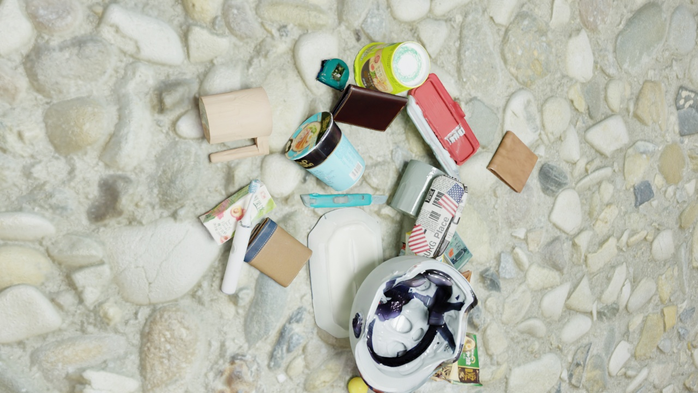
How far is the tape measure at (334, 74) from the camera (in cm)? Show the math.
Edges: (320, 68), (348, 78)
Real size: about 5.6 cm
Size in pixels = sqrt((348 - 320)^2 + (78 - 68)^2) = 30 px
Focal length: about 500 px
Depth = focal length * real size / size in pixels = 500 * 5.6 / 30 = 93.3 cm
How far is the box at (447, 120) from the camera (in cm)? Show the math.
Edges: (431, 73), (459, 179)
Real size: about 22.3 cm
Size in pixels = sqrt((459 - 431)^2 + (179 - 73)^2) = 110 px
Depth = focal length * real size / size in pixels = 500 * 22.3 / 110 = 101.4 cm
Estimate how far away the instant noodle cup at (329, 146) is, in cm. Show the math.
Edges: (297, 127), (363, 172)
Real size: about 14.5 cm
Size in pixels = sqrt((363 - 297)^2 + (172 - 127)^2) = 80 px
Depth = focal length * real size / size in pixels = 500 * 14.5 / 80 = 90.6 cm
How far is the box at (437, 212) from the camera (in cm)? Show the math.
Edges: (454, 178), (421, 256)
Real size: about 16.3 cm
Size in pixels = sqrt((454 - 421)^2 + (256 - 178)^2) = 85 px
Depth = focal length * real size / size in pixels = 500 * 16.3 / 85 = 95.9 cm
